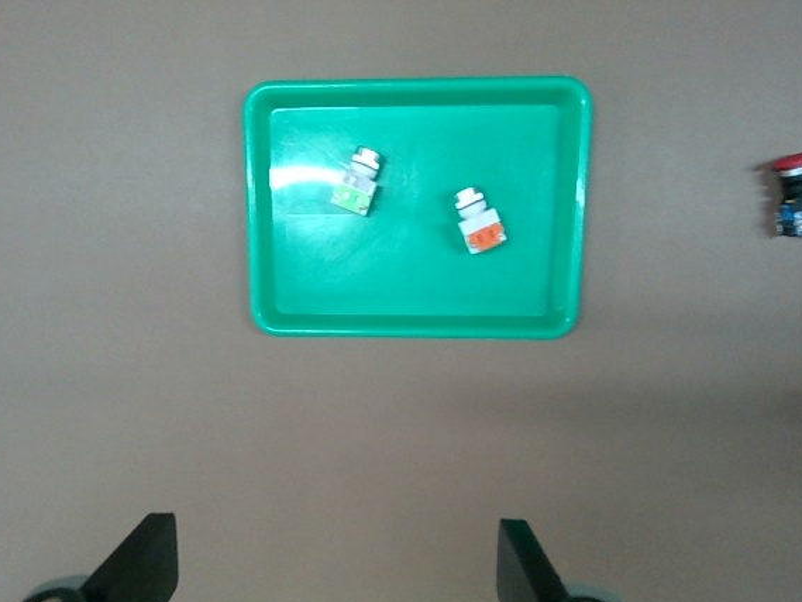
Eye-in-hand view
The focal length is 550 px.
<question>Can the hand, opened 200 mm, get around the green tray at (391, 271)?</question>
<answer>No</answer>
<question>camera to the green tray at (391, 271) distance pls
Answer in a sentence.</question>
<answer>From the lens, the green tray at (391, 271) is about 58.2 cm away.</answer>
